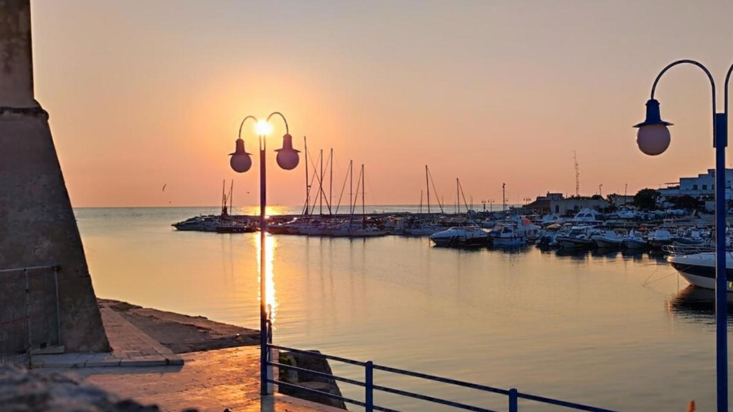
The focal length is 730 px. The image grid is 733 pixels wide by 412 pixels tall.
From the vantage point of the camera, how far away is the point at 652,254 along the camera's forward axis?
66882 mm

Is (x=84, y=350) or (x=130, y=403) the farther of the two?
(x=84, y=350)

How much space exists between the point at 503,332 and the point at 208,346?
16064 mm

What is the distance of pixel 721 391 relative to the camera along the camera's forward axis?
685cm

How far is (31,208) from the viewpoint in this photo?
14499mm

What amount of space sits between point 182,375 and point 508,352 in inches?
587

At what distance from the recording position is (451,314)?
1400 inches

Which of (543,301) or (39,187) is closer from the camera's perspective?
(39,187)

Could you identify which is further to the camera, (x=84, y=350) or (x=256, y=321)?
(x=256, y=321)

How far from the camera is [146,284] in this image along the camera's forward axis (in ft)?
164

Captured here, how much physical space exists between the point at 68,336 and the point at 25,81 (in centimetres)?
509

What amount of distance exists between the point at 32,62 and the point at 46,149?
5.63 feet

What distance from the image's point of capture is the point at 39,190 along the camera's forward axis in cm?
1463

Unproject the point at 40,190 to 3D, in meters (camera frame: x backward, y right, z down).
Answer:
(-14.65, -6.42, -0.30)

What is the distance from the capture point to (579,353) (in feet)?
82.5

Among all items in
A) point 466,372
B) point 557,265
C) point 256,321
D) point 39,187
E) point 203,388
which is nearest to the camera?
point 203,388

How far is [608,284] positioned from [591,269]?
10.2 meters

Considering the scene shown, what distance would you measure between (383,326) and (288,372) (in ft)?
54.4

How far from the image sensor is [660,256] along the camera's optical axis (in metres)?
64.4

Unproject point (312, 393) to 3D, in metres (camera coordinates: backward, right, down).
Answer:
(-14.27, -1.05, 3.65)

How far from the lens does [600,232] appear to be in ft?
243

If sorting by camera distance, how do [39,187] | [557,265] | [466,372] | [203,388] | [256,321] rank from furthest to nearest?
1. [557,265]
2. [256,321]
3. [466,372]
4. [39,187]
5. [203,388]

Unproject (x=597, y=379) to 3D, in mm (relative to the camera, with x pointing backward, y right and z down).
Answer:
(-20969, 6663, 5024)
